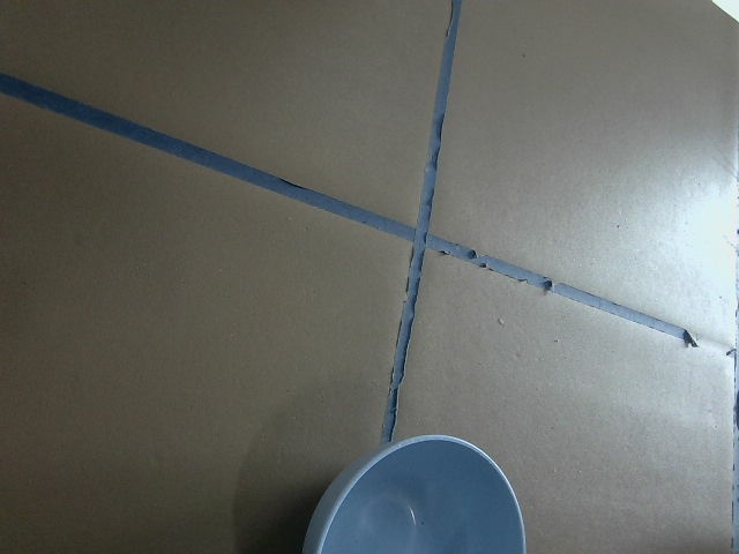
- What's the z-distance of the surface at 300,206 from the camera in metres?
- The depth is 0.33m.
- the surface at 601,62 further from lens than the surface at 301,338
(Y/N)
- Y
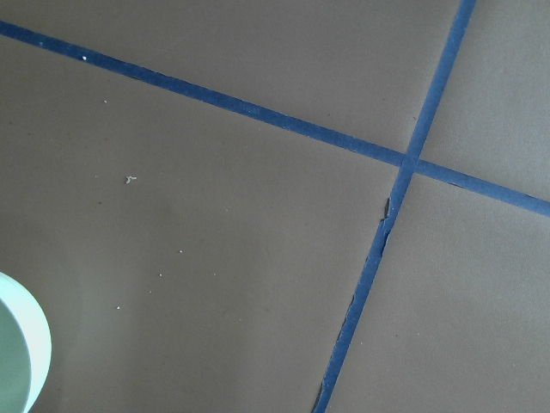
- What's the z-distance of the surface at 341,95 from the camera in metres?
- The depth is 0.28m.
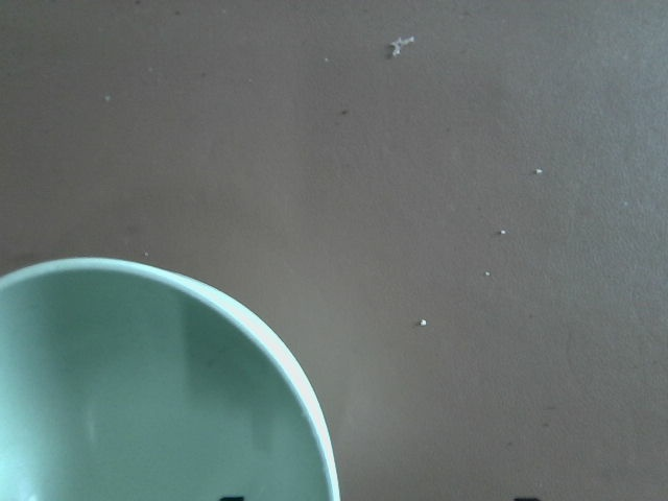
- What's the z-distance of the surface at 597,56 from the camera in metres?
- The depth is 0.16m.
